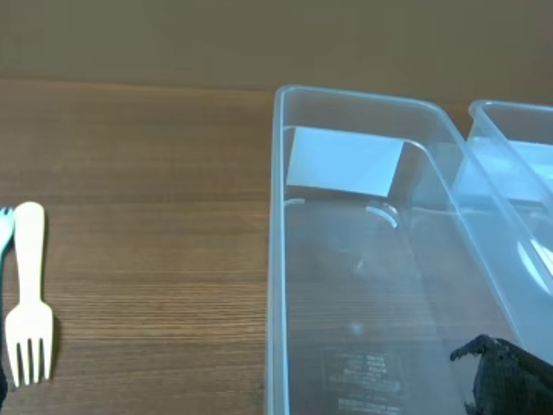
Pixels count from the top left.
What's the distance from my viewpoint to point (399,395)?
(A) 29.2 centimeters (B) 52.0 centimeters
A
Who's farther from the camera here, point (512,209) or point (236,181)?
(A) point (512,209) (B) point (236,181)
B
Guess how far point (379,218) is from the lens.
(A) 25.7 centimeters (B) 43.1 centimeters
B
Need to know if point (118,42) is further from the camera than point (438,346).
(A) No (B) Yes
B
